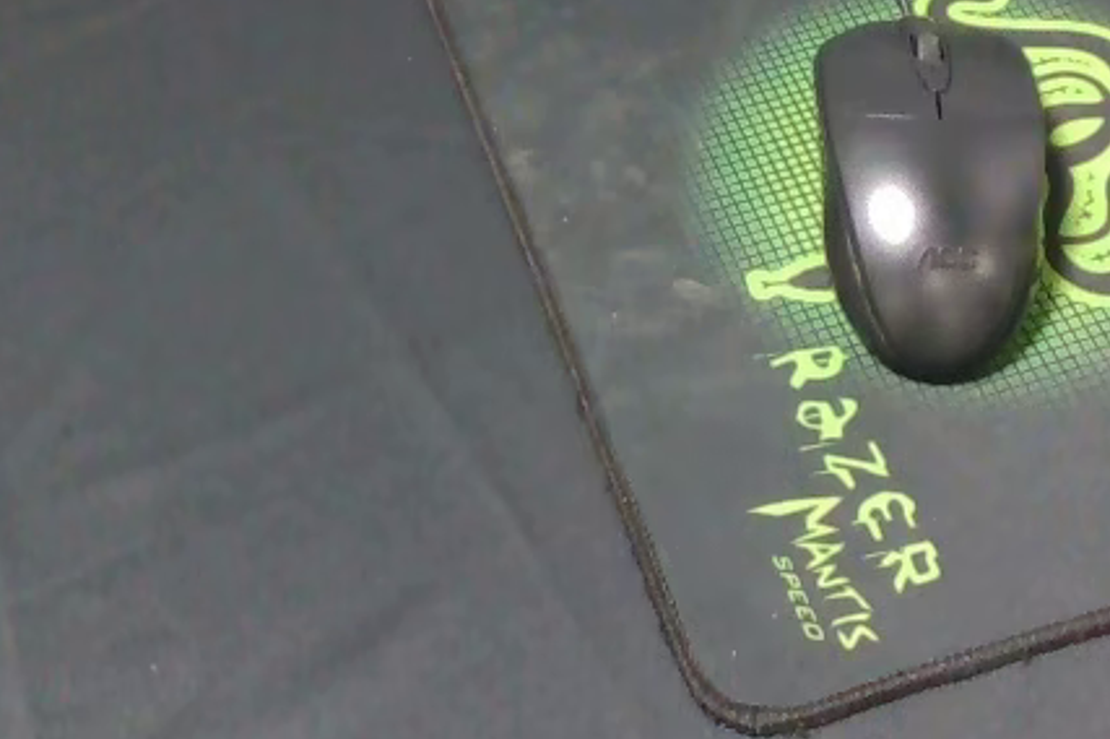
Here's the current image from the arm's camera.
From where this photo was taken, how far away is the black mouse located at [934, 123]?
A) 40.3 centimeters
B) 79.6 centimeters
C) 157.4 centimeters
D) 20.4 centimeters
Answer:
A)
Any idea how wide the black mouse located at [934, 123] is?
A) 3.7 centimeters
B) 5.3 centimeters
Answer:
B)
